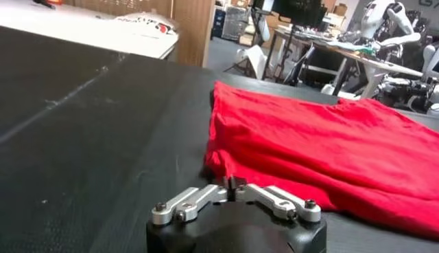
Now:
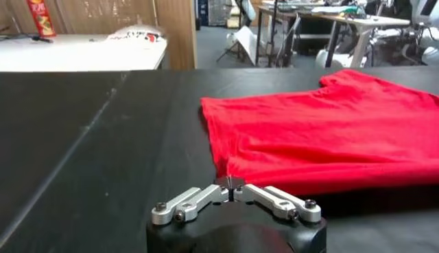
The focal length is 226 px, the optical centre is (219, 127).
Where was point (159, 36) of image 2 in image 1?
[171, 29]
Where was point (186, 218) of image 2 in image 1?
moved
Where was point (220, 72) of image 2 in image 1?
[230, 76]
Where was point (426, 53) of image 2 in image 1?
[433, 108]
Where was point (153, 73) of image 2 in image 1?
[156, 62]
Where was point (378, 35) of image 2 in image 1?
[388, 81]
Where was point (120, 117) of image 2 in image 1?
[102, 100]
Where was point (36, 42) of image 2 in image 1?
[37, 5]
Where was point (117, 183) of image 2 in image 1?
[68, 187]
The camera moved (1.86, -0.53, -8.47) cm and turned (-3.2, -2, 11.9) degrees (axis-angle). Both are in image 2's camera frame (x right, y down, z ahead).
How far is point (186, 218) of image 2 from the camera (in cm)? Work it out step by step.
Match in image 1: it moved, so can't triangulate
Depth by eye ≈ 15.3 cm
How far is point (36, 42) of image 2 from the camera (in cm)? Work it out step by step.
Match in image 1: (37, 5)
Lens distortion: small
With the camera's turn undone = (37, 5) rotated by (3.2, 2, -11.9) degrees = (23, 32)
Shift in x = 23 - 36 = -13 px
Pixels from centre = 23 - 219 = -196 px
Depth = (focal length · move right - pixels from centre · move ahead) / shift = (226 · 1.86 - (-196) · (-8.47)) / (-13) = (420.36 - 1660.12) / (-13) = -1239.76 / (-13) = 95.4 cm
